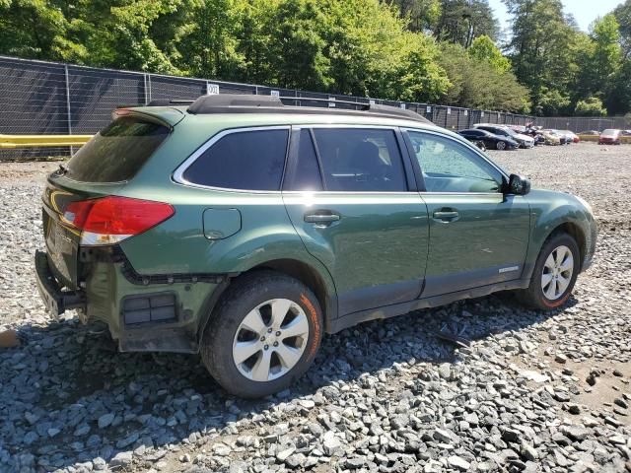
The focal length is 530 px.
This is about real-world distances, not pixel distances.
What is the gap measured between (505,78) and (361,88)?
115 ft

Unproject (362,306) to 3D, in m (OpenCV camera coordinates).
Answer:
(0.33, 0.49, 3.68)

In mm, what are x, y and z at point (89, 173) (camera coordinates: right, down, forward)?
(-1374, -380, 3203)

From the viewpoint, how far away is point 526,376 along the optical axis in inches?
148

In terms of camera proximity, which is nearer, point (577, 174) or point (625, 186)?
point (625, 186)

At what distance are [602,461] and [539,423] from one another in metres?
0.38

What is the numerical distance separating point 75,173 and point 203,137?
0.91 m

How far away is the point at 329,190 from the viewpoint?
3.48m

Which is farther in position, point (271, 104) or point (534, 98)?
point (534, 98)

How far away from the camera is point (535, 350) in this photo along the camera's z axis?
13.9 feet

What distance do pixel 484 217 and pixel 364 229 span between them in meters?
1.27

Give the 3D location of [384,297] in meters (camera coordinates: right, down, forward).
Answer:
(0.49, 0.43, 3.78)

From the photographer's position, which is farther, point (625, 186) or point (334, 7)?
point (334, 7)

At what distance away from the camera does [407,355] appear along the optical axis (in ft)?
13.2

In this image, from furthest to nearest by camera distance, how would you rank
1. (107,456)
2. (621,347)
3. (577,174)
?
1. (577,174)
2. (621,347)
3. (107,456)

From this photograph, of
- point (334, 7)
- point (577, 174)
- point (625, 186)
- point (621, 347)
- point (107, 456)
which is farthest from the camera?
point (334, 7)

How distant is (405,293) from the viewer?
153 inches

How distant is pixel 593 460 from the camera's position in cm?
290

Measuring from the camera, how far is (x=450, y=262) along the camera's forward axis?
4098mm

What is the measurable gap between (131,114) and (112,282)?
1.27 meters

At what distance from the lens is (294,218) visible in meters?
3.24

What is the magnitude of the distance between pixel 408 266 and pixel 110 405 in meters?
2.17

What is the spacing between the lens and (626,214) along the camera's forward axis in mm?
10477
